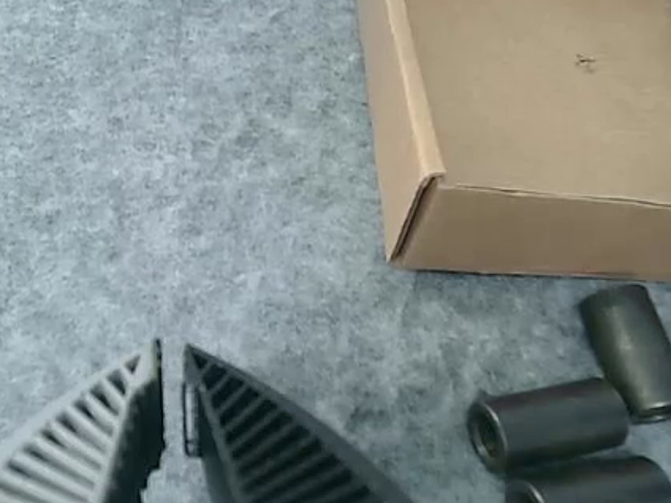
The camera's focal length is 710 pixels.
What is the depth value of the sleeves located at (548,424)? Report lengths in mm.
173 mm
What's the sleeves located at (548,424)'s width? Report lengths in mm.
17 mm
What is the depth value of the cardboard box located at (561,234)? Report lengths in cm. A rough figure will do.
20 cm
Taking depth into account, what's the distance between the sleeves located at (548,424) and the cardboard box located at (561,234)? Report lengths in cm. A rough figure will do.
5 cm
